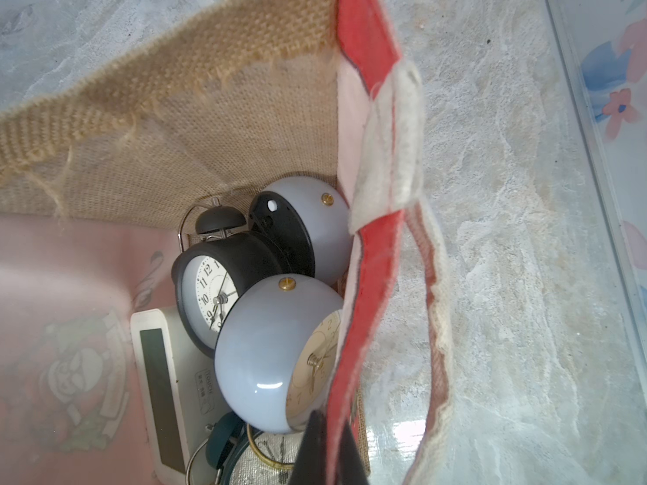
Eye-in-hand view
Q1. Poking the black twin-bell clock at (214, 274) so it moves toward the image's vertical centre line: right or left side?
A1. left

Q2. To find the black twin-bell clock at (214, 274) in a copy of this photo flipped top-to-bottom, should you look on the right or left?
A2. left

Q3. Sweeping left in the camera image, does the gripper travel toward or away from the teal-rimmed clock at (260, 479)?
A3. toward

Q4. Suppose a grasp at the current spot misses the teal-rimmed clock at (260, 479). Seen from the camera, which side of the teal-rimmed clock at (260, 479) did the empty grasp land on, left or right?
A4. right

